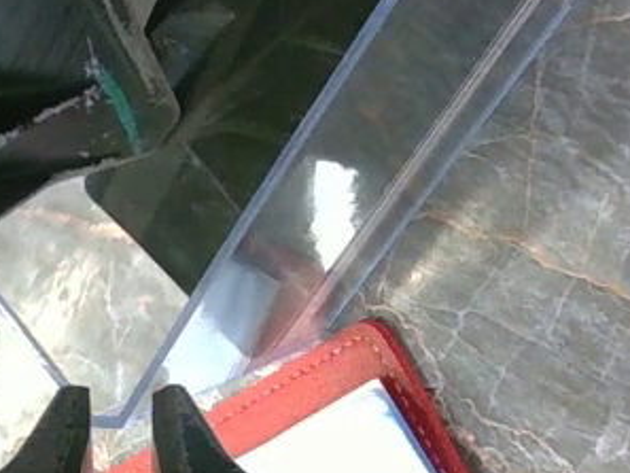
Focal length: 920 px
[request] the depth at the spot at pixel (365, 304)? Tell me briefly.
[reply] The estimated depth of the spot at pixel (365, 304) from the camera is 0.189 metres.
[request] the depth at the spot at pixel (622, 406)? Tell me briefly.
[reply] The estimated depth of the spot at pixel (622, 406) from the camera is 0.166 metres.
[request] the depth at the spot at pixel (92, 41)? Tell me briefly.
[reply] The estimated depth of the spot at pixel (92, 41) from the camera is 0.133 metres.
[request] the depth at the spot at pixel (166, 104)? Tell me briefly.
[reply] The estimated depth of the spot at pixel (166, 104) from the camera is 0.171 metres.
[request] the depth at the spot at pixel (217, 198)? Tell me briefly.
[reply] The estimated depth of the spot at pixel (217, 198) from the camera is 0.183 metres.
